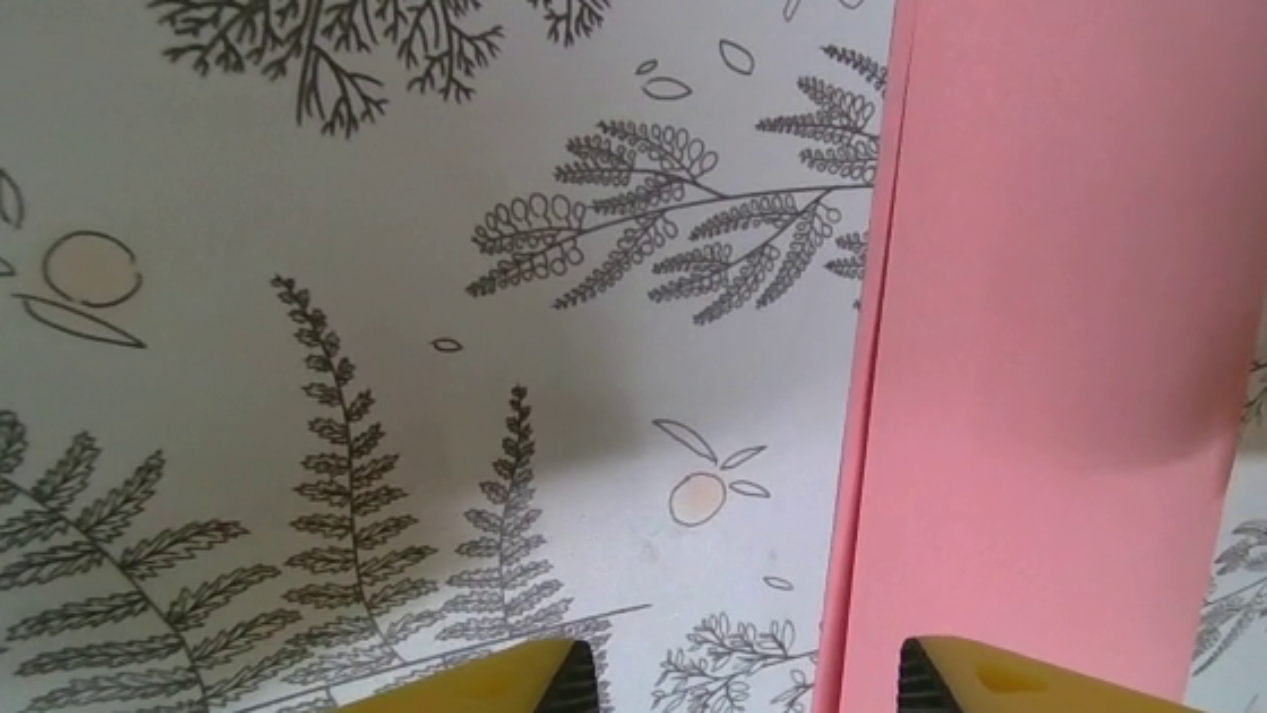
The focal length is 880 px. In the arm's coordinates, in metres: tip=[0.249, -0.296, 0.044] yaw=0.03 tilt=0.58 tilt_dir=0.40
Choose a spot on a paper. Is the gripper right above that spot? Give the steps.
Paper: at (1064, 261)
Going straight down, the gripper lands at: (630, 561)
Error right in the picture: about 0.079 m
Error up in the picture: about 0.034 m
Picture right, in the arm's axes = (cos(yaw), sin(yaw)) = (cos(0.03), sin(0.03)) = (1.000, 0.030)
Picture up, in the arm's axes = (-sin(yaw), cos(yaw)) = (-0.030, 1.000)
Move = error right * picture right + error up * picture up = 0.079 * (1.000, 0.030) + 0.034 * (-0.030, 1.000) = (0.078, 0.036) m
Goal = tip + move = (0.249, -0.296) + (0.078, 0.036) = (0.327, -0.260) m
Length of the move = sqrt(0.078^2 + 0.036^2) = 0.086 m
Lined up (within 0.02 m)? 0.086 >= 0.02, so no
